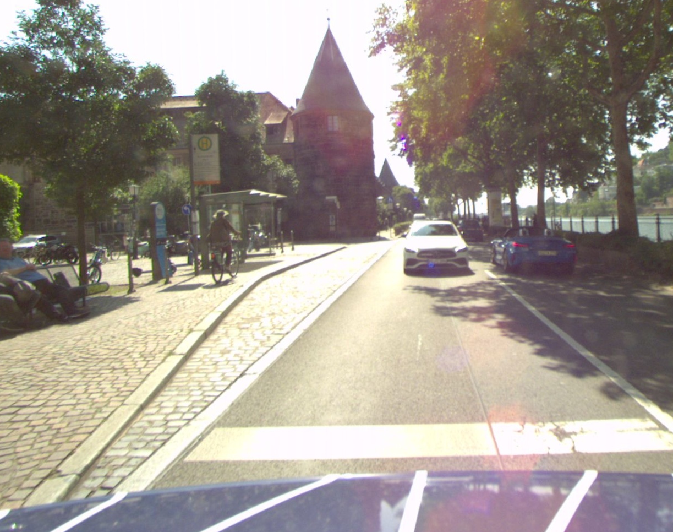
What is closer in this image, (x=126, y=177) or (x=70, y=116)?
(x=70, y=116)

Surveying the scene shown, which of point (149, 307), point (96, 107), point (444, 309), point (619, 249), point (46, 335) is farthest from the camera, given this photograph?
point (619, 249)

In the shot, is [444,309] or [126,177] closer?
[444,309]

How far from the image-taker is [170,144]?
1256 cm

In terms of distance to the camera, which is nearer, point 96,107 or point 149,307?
point 149,307

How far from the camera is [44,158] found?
10.9 metres

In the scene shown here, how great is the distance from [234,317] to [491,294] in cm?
518

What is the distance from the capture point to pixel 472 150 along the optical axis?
51.1 meters

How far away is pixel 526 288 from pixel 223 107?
2997 centimetres

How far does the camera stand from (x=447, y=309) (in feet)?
29.6

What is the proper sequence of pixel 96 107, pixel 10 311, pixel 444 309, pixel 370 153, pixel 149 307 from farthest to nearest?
1. pixel 370 153
2. pixel 96 107
3. pixel 149 307
4. pixel 444 309
5. pixel 10 311

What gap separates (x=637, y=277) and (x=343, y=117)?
3664cm

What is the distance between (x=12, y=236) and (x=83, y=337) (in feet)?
93.7

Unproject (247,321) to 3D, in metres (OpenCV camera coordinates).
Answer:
(-1.34, 0.87, 8.56)

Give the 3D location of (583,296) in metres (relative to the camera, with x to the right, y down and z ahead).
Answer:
(5.24, 0.67, 9.90)

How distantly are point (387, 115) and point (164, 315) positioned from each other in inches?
1634

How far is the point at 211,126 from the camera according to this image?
121ft

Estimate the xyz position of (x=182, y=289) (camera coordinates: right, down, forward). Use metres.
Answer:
(-3.42, 0.49, 12.55)

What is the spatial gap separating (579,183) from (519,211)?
4.61 metres

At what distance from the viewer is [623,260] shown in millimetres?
12700

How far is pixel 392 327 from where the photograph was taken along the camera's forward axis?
782cm

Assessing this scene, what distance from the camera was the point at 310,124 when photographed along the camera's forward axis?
45679 mm

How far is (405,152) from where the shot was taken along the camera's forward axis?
45318 mm
